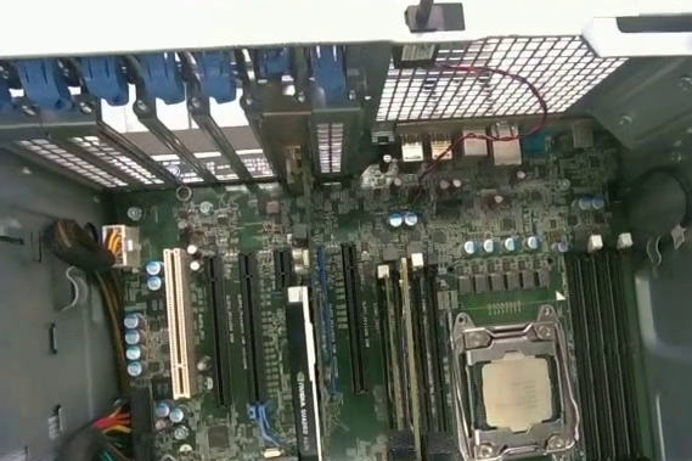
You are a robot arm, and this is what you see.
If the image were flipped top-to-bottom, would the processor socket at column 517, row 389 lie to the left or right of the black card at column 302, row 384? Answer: Right.
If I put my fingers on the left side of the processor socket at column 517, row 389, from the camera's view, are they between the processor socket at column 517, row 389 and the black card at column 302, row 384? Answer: Yes.
